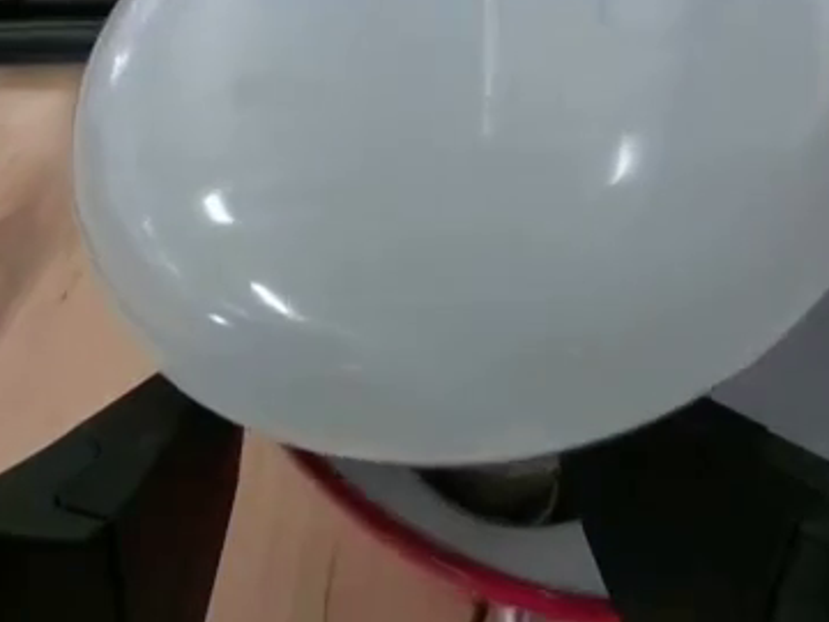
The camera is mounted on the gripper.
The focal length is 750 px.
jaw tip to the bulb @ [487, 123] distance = 1.8 inches.
